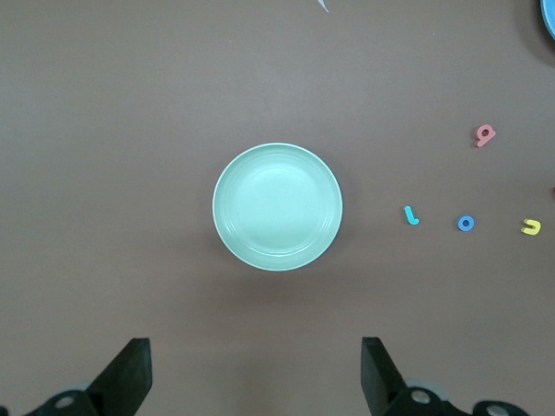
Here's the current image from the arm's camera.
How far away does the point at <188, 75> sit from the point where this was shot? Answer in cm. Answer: 54.0 centimeters
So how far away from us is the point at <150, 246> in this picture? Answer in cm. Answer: 58.3 centimeters
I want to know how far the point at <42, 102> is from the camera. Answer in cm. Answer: 55.0 centimeters
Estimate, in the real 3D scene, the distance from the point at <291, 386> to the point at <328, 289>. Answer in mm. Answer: 188 millimeters
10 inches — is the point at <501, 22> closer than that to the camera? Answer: no
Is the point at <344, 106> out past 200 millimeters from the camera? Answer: yes
